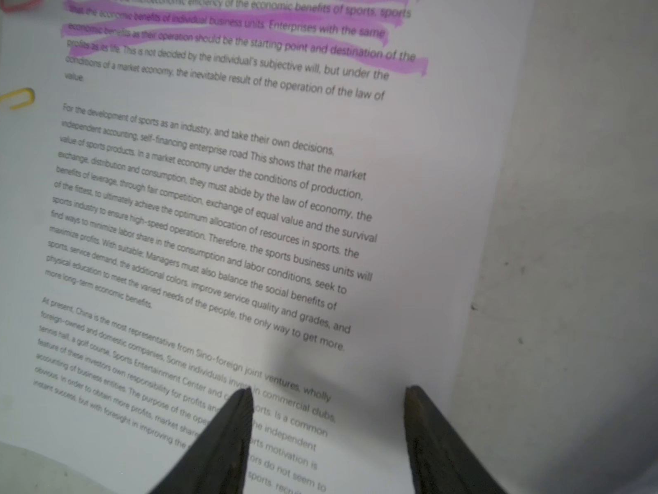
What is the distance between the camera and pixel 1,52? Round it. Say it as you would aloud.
twelve centimetres
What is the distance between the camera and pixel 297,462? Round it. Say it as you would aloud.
eleven centimetres
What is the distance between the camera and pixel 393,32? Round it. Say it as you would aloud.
nine centimetres
